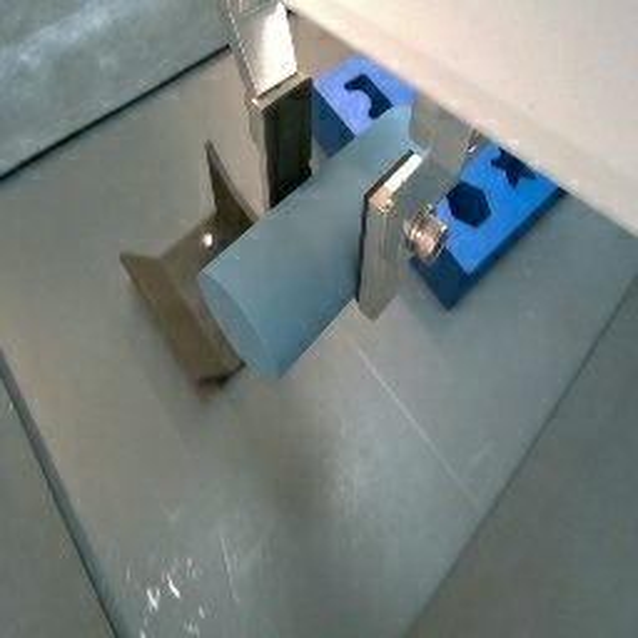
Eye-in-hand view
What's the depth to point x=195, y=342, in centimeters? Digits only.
33.1
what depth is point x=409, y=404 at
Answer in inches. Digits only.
13.6
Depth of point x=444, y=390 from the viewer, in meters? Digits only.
0.352
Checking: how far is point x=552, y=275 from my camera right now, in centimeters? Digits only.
40.6
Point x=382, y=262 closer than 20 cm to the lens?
Yes.
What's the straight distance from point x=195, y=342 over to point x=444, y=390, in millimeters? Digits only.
223
